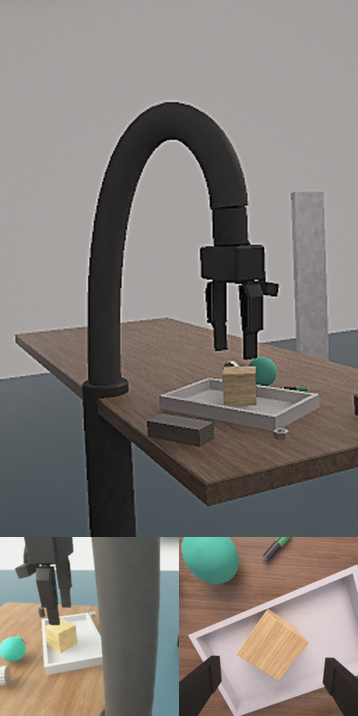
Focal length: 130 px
> Has the ball at (210,558) got more than 3 inches of space between it and the camera?
Yep.
> Estimate depth: the point at (320,677).
The camera is 7.5 inches from the point at (320,677).
> From the camera's point of view, which is nearer: the tray at (319,621) or the cube at (273,645)?
The nearer one is the cube.
> Can you tell me which is farther away, the point at (247,608) or the battery at (274,548)?
The point at (247,608) is further away.
